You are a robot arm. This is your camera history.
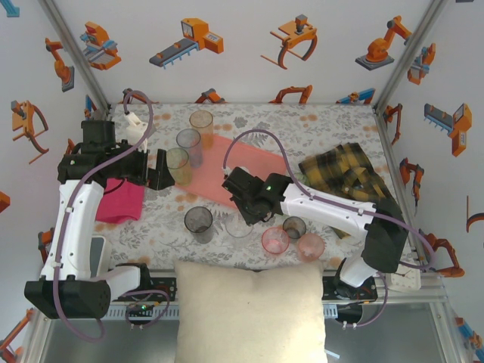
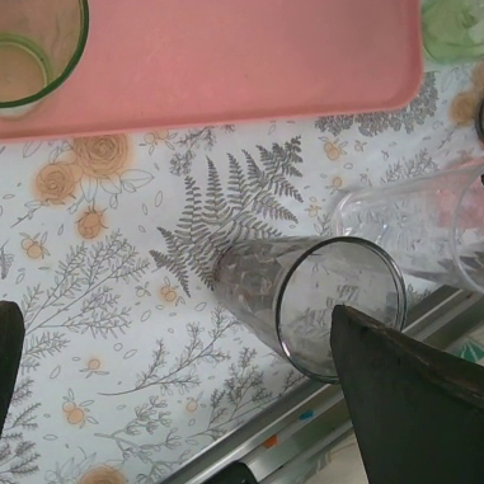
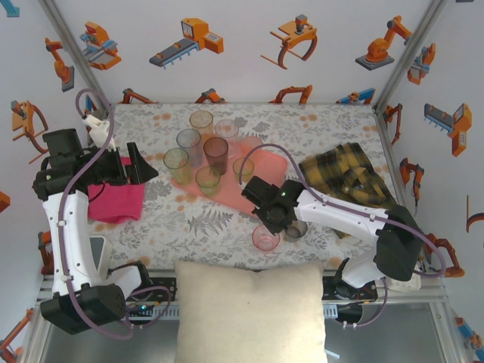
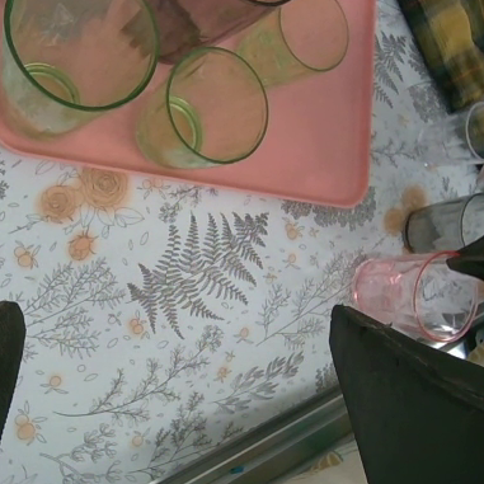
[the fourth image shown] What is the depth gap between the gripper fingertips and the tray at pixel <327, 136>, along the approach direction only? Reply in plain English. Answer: The tray at pixel <327, 136> lies ahead of the gripper tips, along the gripper axis, by 33.8 cm.
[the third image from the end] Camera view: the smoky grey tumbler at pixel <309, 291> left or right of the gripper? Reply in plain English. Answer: To line up with the smoky grey tumbler at pixel <309, 291>, the gripper must shift right.
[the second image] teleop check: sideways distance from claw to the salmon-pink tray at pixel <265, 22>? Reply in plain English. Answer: The off-center distance of the salmon-pink tray at pixel <265, 22> from the gripper centerline is 6.9 cm to the right.
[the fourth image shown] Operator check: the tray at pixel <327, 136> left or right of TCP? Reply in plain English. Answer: With respect to the fingers, the tray at pixel <327, 136> is located on the right.
